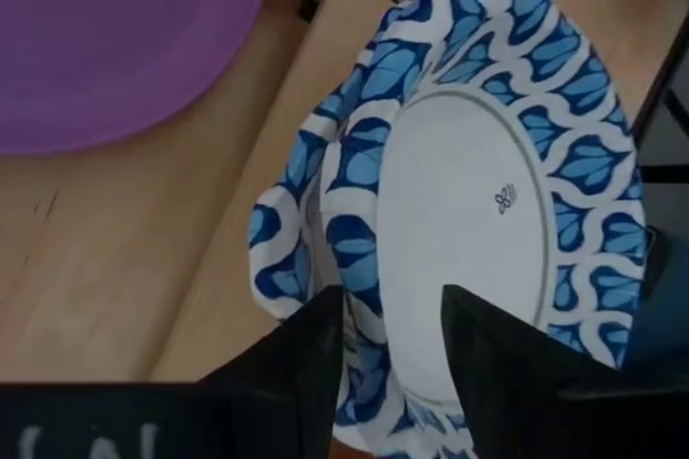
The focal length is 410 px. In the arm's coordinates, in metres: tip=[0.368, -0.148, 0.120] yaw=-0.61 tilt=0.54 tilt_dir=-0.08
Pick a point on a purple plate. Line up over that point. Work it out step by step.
Purple plate: pixel (74, 70)
Going straight down, the gripper lands at: (271, 252)
Error right in the picture ~ -0.083 m
Error up in the picture ~ 0.081 m
Picture right, in the arm's axes = (cos(yaw), sin(yaw)) = (cos(-0.61), sin(-0.61)) = (0.820, -0.573)
Picture up, in the arm's axes = (-sin(yaw), cos(yaw)) = (0.573, 0.820)
Move = error right * picture right + error up * picture up = -0.083 * (0.820, -0.573) + 0.081 * (0.573, 0.820) = (-0.022, 0.114) m
Goal = tip + move = (0.368, -0.148) + (-0.022, 0.114) = (0.346, -0.034) m
Length of the move = sqrt((-0.022)**2 + 0.114**2) = 0.116 m
Already lined up (within 0.02 m)? 0.116 >= 0.02, so no
